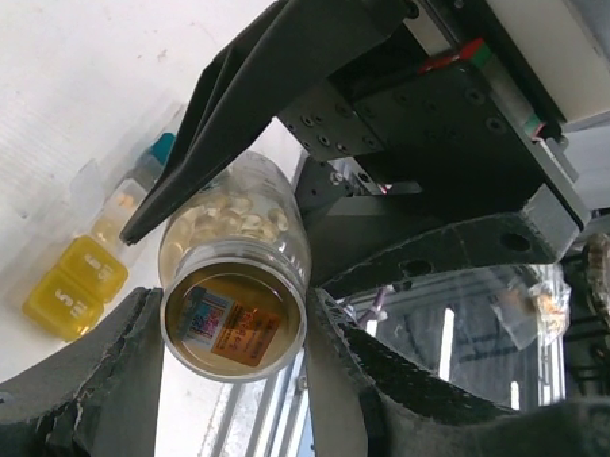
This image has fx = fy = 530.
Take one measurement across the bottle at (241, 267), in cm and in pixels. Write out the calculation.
Physical size ≈ 4.7 cm
Edges: (158, 267), (310, 267)
Size in the image = 310 - 158 = 152 px
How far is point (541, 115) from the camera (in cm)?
13.8
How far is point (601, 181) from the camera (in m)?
0.37
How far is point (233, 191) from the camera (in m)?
0.17
